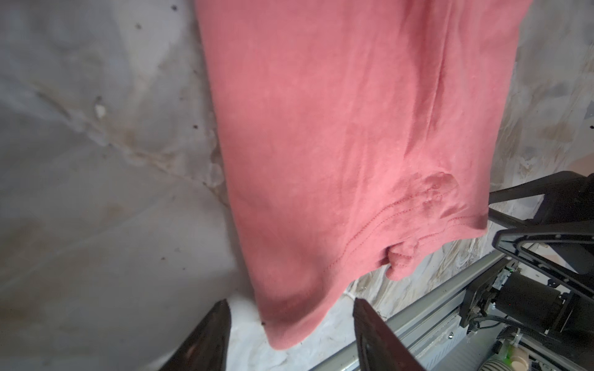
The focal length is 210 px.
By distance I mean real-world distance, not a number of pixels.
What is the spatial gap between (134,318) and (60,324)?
0.065 feet

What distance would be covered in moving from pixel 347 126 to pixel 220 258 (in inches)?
2.98

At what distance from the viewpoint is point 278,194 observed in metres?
0.083

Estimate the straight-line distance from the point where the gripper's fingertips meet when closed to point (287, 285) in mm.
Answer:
12

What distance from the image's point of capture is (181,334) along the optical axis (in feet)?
0.297

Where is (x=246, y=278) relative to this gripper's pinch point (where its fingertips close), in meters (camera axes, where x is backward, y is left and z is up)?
(-0.006, 0.022, 0.013)

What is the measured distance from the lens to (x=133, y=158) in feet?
0.217

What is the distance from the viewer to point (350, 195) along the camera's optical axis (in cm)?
9.8

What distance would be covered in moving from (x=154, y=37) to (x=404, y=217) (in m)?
0.142

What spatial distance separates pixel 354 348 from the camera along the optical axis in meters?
0.174

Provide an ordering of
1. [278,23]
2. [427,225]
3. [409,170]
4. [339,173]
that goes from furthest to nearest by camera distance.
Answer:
[427,225] > [409,170] > [339,173] > [278,23]

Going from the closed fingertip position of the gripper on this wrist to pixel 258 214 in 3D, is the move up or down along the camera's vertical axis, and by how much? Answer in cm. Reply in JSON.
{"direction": "up", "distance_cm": 4.3}

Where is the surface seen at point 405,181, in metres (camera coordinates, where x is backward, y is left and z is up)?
(-0.121, -0.066, 0.007)

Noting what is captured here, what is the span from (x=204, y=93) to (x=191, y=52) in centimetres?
1.1

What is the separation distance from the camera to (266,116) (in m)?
0.073

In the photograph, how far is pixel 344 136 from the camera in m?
0.088

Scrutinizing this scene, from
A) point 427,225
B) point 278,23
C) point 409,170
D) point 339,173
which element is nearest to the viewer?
point 278,23

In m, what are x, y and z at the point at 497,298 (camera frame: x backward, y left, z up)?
(-0.333, -0.327, -0.156)

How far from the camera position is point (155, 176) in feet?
0.230

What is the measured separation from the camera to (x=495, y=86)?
149 millimetres

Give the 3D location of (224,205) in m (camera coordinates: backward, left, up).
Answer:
(-0.085, 0.028, -0.004)

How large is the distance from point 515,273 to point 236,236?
461 millimetres

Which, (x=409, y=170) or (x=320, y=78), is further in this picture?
(x=409, y=170)

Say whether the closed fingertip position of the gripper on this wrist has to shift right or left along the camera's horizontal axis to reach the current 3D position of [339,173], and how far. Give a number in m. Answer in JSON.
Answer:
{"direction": "right", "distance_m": 0.021}

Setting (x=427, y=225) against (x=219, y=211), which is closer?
(x=219, y=211)

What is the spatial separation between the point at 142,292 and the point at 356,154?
10.0cm
